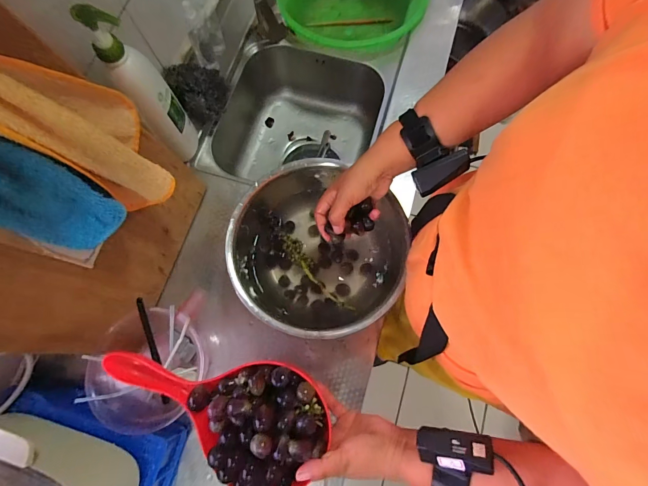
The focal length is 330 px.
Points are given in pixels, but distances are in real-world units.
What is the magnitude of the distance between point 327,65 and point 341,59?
0.036 meters

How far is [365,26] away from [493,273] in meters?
0.848

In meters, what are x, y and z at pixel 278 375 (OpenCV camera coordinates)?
(-0.054, 0.157, 0.394)

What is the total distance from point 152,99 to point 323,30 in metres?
0.530

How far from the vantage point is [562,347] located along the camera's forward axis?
0.640 ft

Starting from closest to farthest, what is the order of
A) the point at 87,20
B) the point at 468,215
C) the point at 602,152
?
1. the point at 602,152
2. the point at 468,215
3. the point at 87,20

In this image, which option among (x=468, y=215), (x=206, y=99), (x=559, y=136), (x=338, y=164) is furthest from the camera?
(x=206, y=99)

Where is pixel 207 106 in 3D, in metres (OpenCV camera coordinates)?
(-0.236, -0.277, 0.674)

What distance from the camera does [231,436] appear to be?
37.2cm

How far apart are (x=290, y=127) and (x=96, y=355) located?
677 millimetres

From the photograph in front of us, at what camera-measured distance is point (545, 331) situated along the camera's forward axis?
0.674 feet

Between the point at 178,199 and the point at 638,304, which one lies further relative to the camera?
the point at 178,199

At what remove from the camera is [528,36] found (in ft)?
1.040

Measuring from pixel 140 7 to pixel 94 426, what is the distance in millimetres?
682

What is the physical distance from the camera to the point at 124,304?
52.4 cm

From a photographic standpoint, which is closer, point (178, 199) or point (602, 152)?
point (602, 152)

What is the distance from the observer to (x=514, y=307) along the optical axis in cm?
22.7

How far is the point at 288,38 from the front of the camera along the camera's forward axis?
0.747m

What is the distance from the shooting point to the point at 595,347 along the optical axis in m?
0.180

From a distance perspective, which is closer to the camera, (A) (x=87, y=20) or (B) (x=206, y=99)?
(A) (x=87, y=20)

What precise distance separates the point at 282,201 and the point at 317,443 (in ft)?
1.313

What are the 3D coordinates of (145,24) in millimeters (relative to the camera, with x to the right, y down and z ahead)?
(-323, -397, 602)

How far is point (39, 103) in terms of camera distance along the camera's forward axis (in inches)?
12.61
